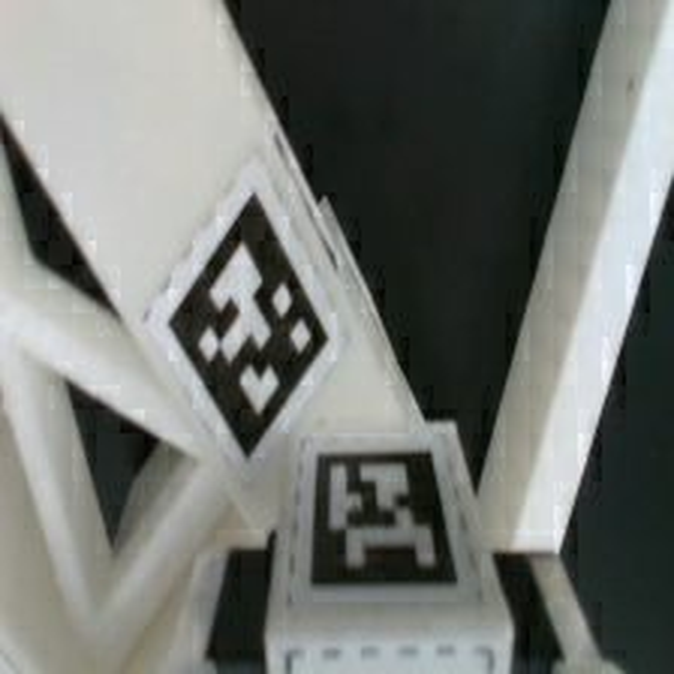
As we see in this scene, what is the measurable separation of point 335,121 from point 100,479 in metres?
0.122

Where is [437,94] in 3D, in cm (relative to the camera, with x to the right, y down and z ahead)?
(3.6, -5.0, 17.8)

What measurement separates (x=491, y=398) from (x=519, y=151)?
59 mm

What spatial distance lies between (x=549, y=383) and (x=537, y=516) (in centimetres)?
2.9

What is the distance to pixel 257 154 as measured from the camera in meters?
0.086

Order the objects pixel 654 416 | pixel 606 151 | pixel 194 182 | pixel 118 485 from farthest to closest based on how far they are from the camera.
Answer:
pixel 654 416
pixel 118 485
pixel 606 151
pixel 194 182

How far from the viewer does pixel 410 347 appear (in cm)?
19.6

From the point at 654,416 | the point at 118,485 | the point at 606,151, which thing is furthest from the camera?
the point at 654,416

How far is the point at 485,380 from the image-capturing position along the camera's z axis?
203 millimetres

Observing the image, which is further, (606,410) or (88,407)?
(606,410)

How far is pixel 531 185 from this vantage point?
0.190 meters

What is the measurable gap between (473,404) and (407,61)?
86 mm

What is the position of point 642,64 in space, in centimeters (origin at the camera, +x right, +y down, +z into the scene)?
(10.1, -5.0, 16.0)

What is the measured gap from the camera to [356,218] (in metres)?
0.183

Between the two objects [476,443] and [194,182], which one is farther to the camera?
[476,443]

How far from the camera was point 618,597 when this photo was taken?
233 mm

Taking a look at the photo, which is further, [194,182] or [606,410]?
[606,410]

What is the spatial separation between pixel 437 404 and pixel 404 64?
0.080m

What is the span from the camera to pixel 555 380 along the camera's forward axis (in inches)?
6.94

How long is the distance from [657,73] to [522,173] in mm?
47

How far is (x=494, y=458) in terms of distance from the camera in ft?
0.670

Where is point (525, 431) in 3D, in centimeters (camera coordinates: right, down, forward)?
(7.2, 2.2, 18.8)

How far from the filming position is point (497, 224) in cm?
19.1
